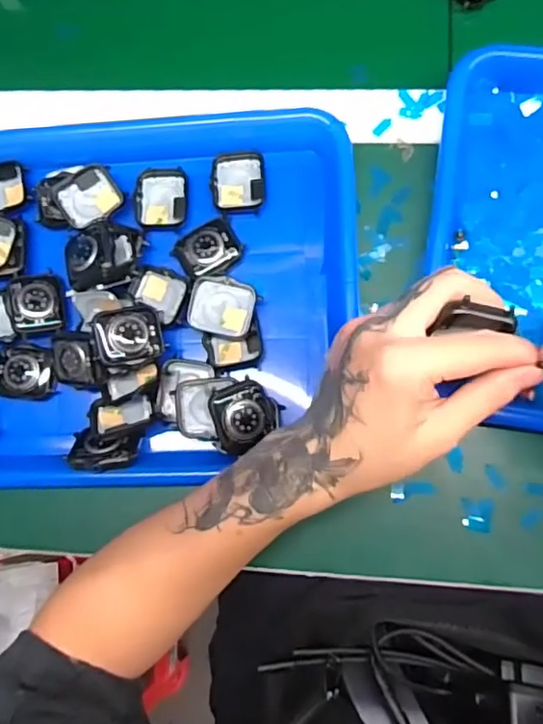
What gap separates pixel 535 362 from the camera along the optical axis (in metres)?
0.26

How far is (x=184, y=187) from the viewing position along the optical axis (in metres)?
0.40

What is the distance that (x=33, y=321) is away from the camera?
39.0cm

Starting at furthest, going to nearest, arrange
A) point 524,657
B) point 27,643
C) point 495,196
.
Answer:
1. point 524,657
2. point 495,196
3. point 27,643

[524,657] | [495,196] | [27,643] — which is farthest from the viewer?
[524,657]

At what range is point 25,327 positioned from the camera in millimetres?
389

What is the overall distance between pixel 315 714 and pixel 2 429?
0.31 meters

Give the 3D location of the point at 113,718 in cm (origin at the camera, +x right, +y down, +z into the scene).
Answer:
(-8.9, 20.0, 31.6)

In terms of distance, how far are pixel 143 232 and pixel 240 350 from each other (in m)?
0.11

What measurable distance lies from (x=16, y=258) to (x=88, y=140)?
0.333ft

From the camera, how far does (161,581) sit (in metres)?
0.32

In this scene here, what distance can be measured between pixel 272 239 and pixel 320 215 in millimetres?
37

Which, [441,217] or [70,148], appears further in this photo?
[70,148]

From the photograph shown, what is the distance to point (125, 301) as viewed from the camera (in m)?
0.38

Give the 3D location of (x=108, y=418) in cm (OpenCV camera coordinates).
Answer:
(-11.0, 3.8, 37.9)

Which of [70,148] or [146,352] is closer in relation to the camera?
[146,352]

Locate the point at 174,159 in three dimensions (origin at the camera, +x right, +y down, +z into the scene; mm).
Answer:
(-70, -146, 405)

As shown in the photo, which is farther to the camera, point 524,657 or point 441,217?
point 524,657

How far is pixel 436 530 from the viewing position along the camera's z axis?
370 mm

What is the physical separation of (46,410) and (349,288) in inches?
9.82

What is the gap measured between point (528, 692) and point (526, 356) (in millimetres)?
266

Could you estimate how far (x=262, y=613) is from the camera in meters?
0.49

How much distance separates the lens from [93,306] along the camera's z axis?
372 millimetres
